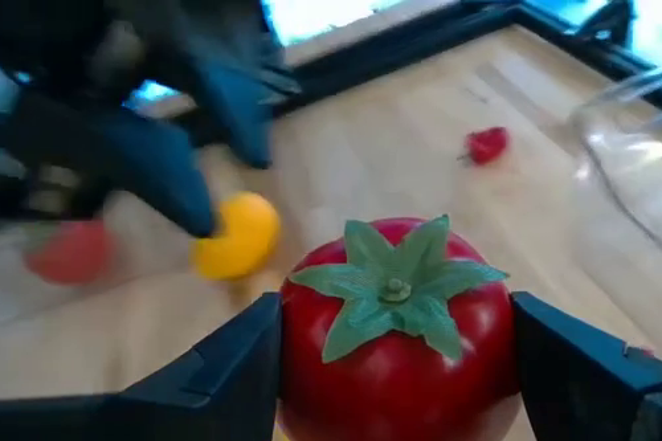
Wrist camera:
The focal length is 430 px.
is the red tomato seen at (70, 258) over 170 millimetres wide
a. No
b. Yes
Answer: a
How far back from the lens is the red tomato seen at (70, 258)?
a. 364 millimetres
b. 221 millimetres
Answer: a
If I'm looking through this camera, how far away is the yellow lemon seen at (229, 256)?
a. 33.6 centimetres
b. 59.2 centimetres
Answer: a
